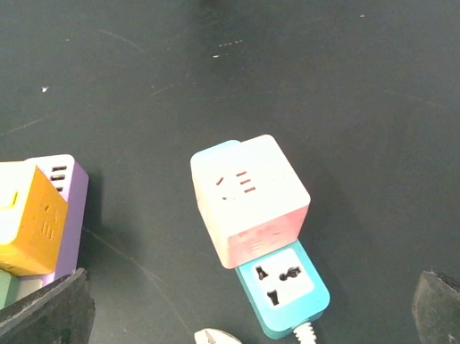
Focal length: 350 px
Suppose a hand presses on the camera-view left side of the yellow cube adapter at <13, 211> and shoves it sideways; will the yellow cube adapter at <13, 211> go away from the gripper or toward the gripper? Return JSON. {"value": "toward the gripper"}
If a detector's box for the yellow cube adapter at <13, 211> landed squarely on the pink socket cube at <252, 196>, is the box displaced to the left or right of where it belongs? Return JSON. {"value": "right"}
